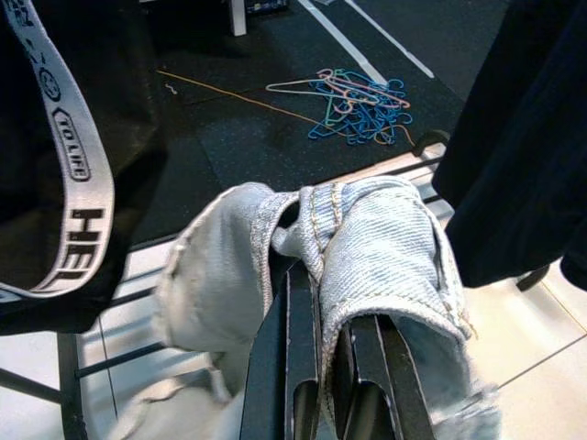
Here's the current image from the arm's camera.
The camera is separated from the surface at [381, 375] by 6.6 cm.
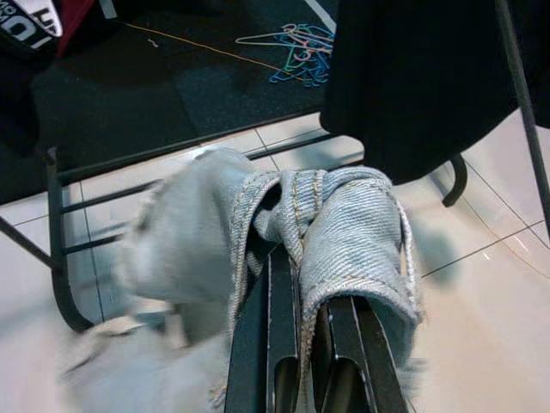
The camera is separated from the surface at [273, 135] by 110.1 cm.
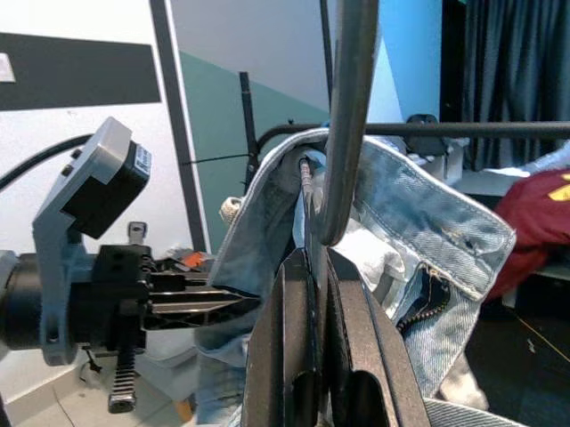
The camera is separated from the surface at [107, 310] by 17.5 cm.
